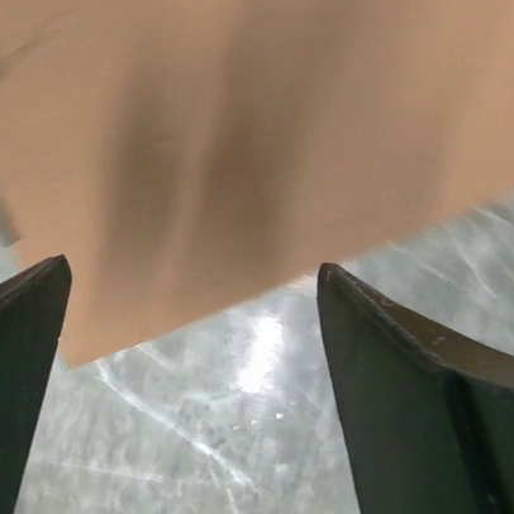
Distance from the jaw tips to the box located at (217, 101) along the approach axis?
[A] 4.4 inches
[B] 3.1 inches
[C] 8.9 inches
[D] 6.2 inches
[B] 3.1 inches
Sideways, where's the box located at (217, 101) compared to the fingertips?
Right by 0.3 inches.
